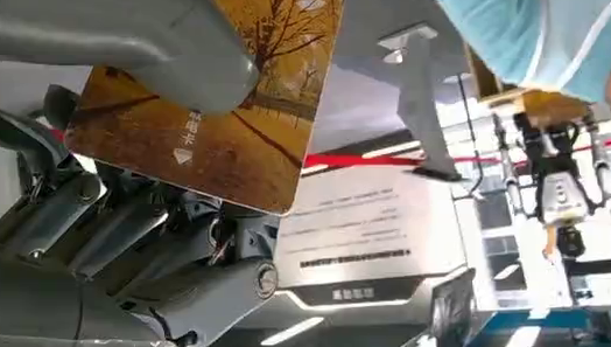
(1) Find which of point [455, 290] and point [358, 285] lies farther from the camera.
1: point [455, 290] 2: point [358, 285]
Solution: 2
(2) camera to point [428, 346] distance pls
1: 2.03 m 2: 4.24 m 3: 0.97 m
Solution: 2
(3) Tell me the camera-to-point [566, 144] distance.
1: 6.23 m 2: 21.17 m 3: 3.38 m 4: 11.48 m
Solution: 3
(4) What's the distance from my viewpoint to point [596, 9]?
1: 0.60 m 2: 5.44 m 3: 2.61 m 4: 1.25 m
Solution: 1
